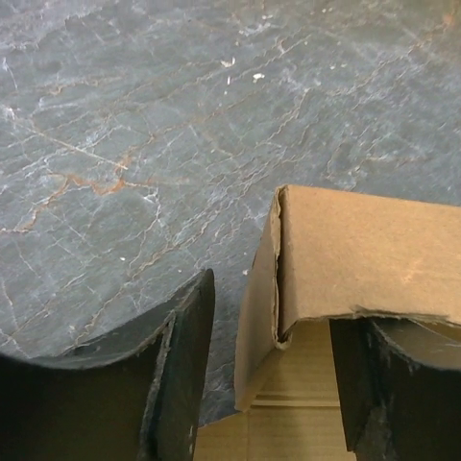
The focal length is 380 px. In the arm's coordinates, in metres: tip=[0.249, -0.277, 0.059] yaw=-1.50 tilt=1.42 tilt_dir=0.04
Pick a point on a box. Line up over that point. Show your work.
Box: pixel (425, 293)
Spot straight below the gripper: (270, 280)
Offset right in the image ≈ 0.033 m
Offset up in the image ≈ -0.022 m
Image right, in the arm's axes = (cos(yaw), sin(yaw)) = (cos(-1.50), sin(-1.50)) = (0.071, -0.997)
Image up, in the arm's axes = (-sin(yaw), cos(yaw)) = (0.997, 0.071)
Move = offset right × image right + offset up × image up = 0.033 × (0.071, -0.997) + (-0.022) × (0.997, 0.071) = (-0.020, -0.034) m
Target = tip + move = (0.249, -0.277) + (-0.020, -0.034) = (0.229, -0.311) m
Distance to move = √((-0.020)² + (-0.034)²) = 0.039 m
Lined up already (within 0.02 m)? 0.039 ≥ 0.02, so no
